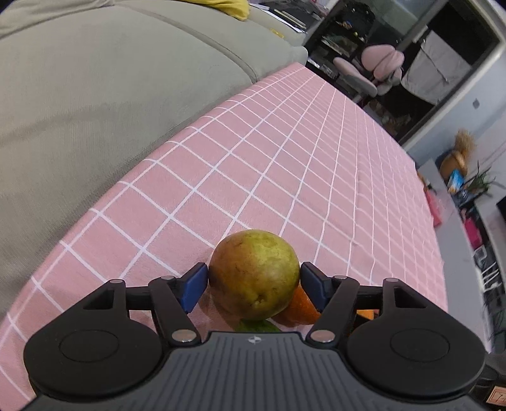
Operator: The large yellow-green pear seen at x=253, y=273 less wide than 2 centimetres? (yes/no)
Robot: no
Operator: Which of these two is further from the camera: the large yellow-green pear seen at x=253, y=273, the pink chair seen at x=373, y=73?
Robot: the pink chair
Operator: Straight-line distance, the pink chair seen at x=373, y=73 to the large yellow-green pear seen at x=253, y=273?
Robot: 229.6 centimetres
